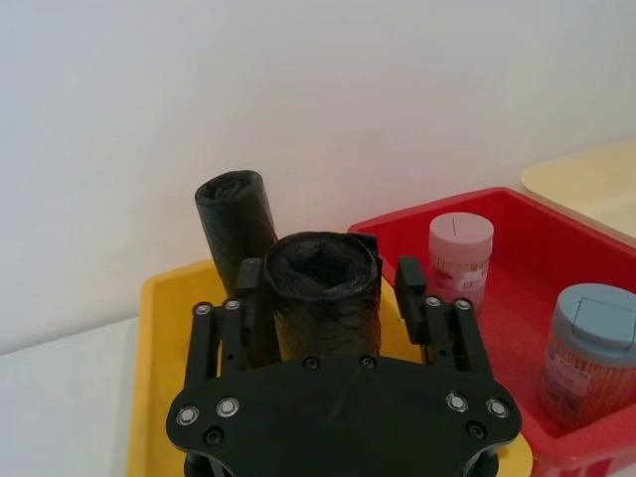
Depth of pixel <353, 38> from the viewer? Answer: 35.4 centimeters
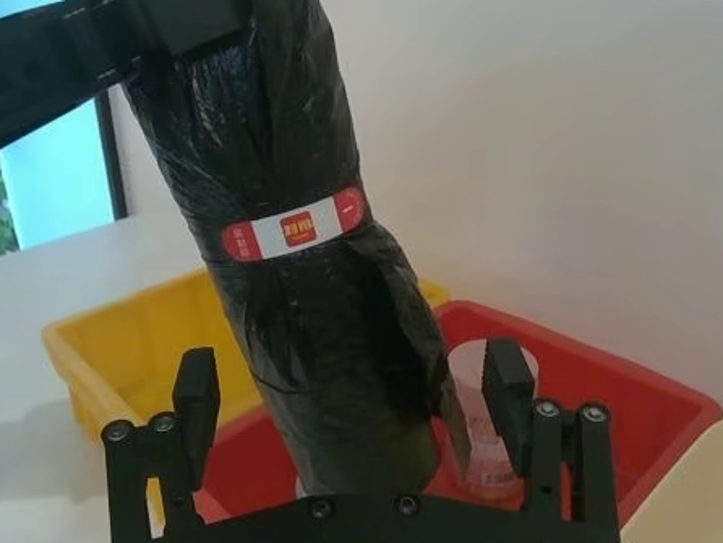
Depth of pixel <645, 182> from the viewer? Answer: 41.0 centimeters
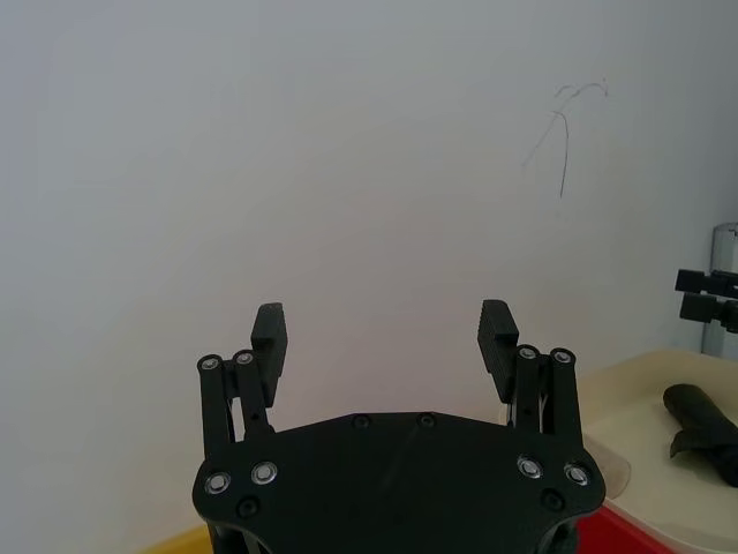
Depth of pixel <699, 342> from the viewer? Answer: 89.1 centimeters
